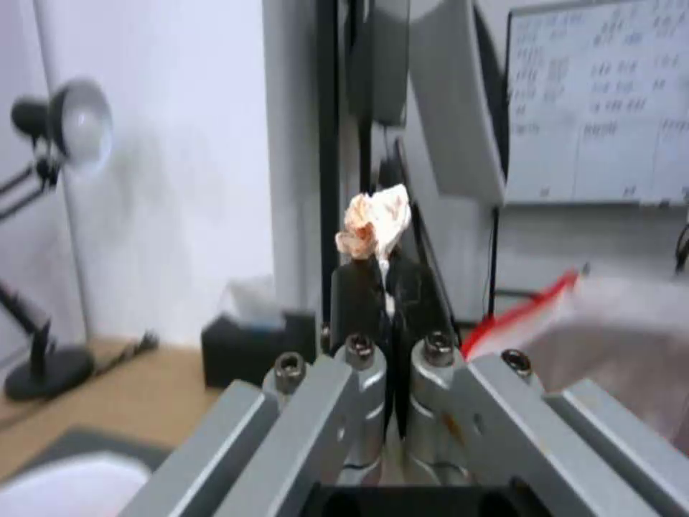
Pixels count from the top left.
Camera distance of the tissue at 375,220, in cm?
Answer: About 13.4cm
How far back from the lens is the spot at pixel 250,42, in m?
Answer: About 0.684m
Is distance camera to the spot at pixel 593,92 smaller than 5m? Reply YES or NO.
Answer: YES
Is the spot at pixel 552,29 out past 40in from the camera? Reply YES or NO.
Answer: YES
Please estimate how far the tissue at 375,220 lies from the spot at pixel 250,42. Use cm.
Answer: About 65.8cm
